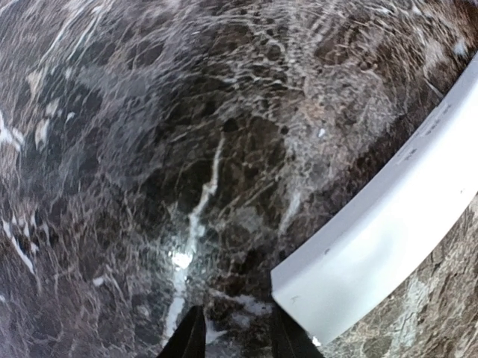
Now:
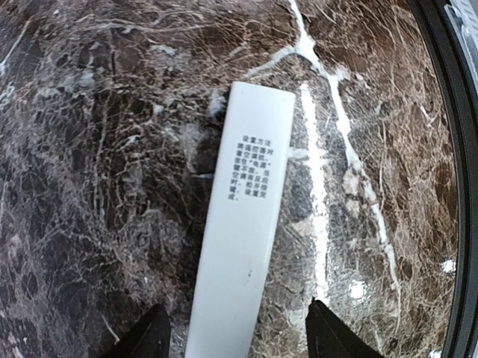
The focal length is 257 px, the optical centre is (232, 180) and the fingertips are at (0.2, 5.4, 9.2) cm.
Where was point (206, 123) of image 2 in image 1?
[449, 53]
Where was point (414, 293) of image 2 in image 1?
out of view
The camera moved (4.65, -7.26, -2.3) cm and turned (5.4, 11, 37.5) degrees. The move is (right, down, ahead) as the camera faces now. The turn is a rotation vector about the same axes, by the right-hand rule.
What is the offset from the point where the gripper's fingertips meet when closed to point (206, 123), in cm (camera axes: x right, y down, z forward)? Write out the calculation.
Same point in image 1: (449, 53)
Lens distortion: too large to triangulate
Depth by eye ≈ 13.0 cm
Right of the camera = (x - centre x) × depth / focal length = (206 - 232) × 13.0 / 257 = -1.3 cm
Down from the camera = (y - centre y) × depth / focal length = (123 - 180) × 13.0 / 257 = -2.9 cm
Offset = (right, down, depth) - fingertips = (-1.3, -2.9, 13.0) - (0.2, 5.4, 9.2) = (-1.5, -8.3, 3.8) cm
Would closing now pinch that exact spot? no
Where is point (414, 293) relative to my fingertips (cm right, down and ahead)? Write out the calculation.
Same point in image 1: out of view, so can't triangulate
Depth by eye ≈ 13.0 cm
Right of the camera ≈ 12.1 cm
Down from the camera ≈ 7.6 cm
Offset = (right, down, depth) - fingertips = (12.1, 7.6, 13.0) - (0.2, 5.4, 9.2) = (11.9, 2.2, 3.8) cm
Would closing now pinch that exact spot? no
